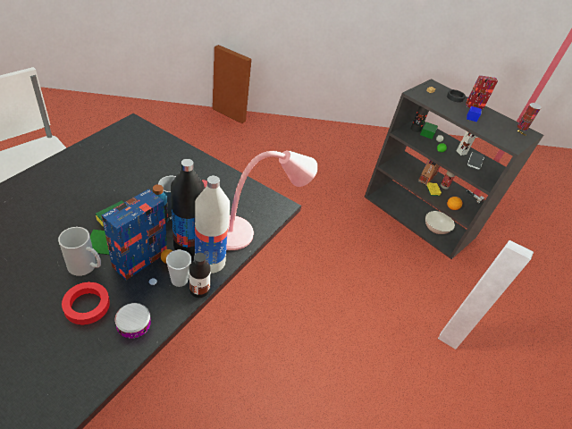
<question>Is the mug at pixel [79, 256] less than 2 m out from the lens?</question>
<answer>Yes</answer>
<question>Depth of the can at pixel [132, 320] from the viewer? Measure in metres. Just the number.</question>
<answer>1.08</answer>
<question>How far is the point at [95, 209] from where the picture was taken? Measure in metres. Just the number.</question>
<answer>1.36</answer>
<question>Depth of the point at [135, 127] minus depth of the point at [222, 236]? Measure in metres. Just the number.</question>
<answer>0.52</answer>
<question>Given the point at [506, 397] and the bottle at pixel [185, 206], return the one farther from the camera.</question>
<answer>point at [506, 397]</answer>
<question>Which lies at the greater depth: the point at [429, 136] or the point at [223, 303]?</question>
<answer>point at [429, 136]</answer>
